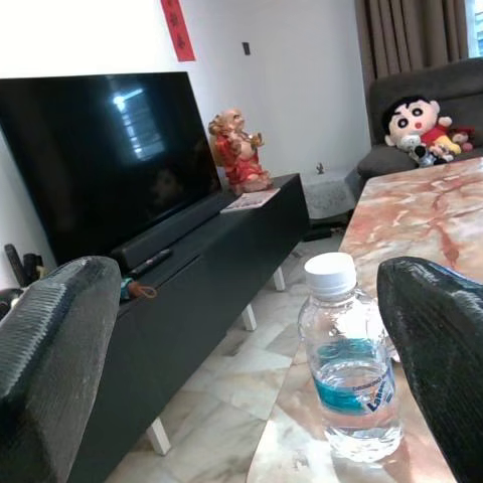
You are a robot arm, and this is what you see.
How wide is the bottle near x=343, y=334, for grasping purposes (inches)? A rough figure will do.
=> ~2 inches
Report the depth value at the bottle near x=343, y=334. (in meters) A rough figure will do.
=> ~0.24 meters
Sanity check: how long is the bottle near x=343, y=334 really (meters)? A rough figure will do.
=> ~0.14 meters
